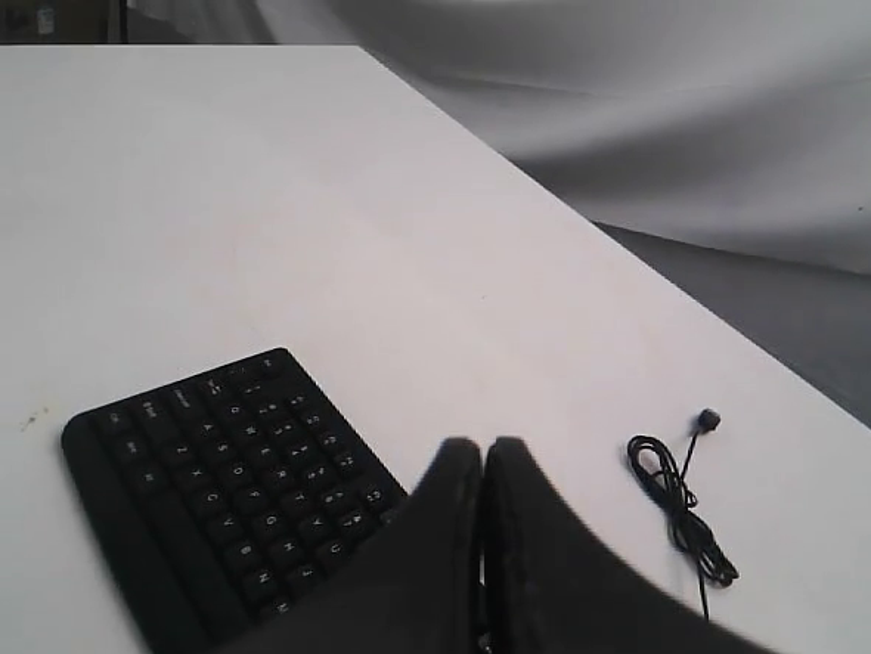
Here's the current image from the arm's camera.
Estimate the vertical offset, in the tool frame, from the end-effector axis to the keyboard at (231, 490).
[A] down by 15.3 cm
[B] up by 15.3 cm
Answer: [A]
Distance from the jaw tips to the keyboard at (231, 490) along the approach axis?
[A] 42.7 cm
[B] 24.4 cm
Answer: [B]
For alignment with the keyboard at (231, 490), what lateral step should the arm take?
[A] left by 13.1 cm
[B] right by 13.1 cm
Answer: [A]
